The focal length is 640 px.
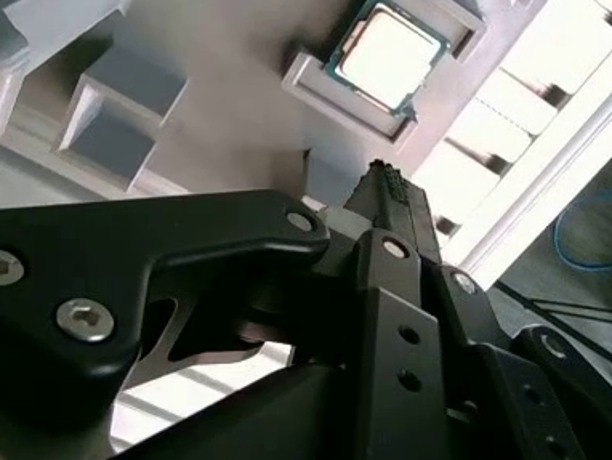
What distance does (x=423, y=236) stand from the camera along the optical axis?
14.5cm

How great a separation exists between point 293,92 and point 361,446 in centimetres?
20.9

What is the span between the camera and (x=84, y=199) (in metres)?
0.318

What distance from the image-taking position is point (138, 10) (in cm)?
26.1

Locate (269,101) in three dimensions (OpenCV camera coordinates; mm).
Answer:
(-15, -55, 278)

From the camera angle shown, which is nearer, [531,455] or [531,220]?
[531,455]

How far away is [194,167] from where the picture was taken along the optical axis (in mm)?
297

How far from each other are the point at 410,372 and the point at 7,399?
2.01 inches

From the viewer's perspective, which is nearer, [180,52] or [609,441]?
[609,441]

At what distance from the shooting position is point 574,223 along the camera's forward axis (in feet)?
4.264

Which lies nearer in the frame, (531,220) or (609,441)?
(609,441)

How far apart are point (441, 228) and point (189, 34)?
15.1 centimetres

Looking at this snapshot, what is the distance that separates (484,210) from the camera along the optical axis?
1.015 ft

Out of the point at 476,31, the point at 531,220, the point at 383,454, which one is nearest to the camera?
the point at 383,454

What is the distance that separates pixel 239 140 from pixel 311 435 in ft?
0.729

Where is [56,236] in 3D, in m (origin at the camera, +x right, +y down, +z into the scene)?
(-0.034, 0.001, 0.088)

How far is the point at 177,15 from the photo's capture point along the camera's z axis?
0.857 feet

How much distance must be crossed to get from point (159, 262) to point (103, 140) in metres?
0.194

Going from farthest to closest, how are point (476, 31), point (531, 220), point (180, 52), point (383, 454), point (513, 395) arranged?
point (531, 220), point (180, 52), point (476, 31), point (513, 395), point (383, 454)

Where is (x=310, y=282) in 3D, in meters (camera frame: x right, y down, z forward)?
(0.001, 0.009, 0.114)

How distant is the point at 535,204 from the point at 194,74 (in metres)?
0.171

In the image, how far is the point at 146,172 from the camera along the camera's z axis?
307 mm

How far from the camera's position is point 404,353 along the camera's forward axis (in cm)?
9.0
